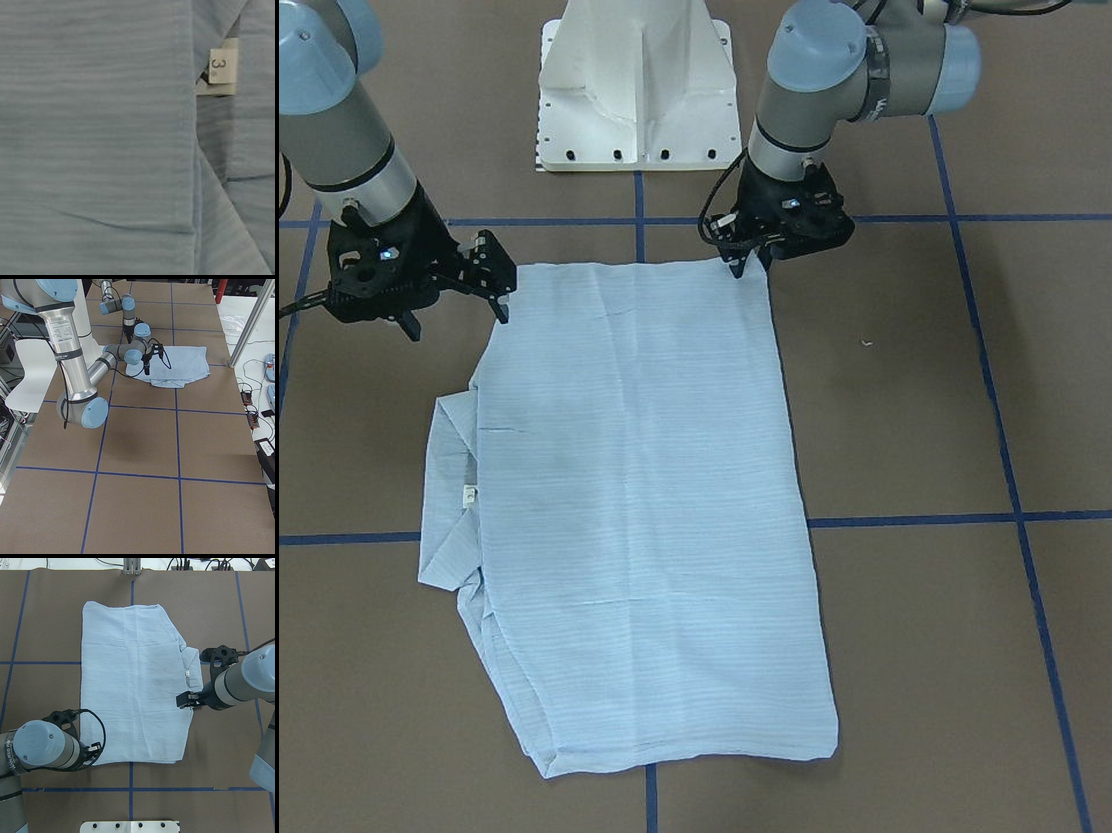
Measure how far the size tag @ (219,67) and the point at (90,24) are from each other.
Answer: 62 mm
How far into the scene is the size tag @ (219,67), counting from the camera?
Answer: 258 mm
The point at (140,87) is how far from the point at (198,174)?
Answer: 46 mm
What's the distance to the point at (59,69) from the camera position?
Answer: 267 mm
What's the camera depth reading for the point at (252,217)?
Answer: 243 mm
